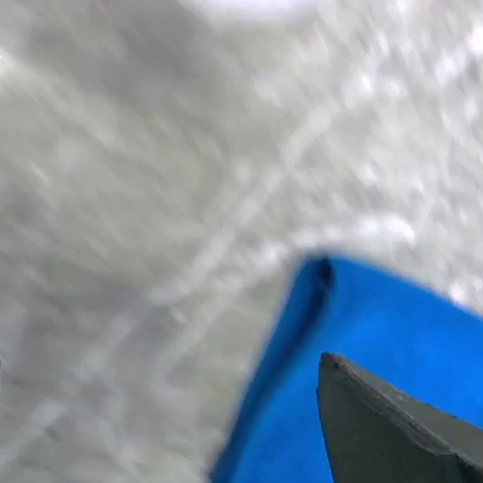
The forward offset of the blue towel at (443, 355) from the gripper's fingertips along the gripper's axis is 10 cm.
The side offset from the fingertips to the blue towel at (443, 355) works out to 16 cm to the right.
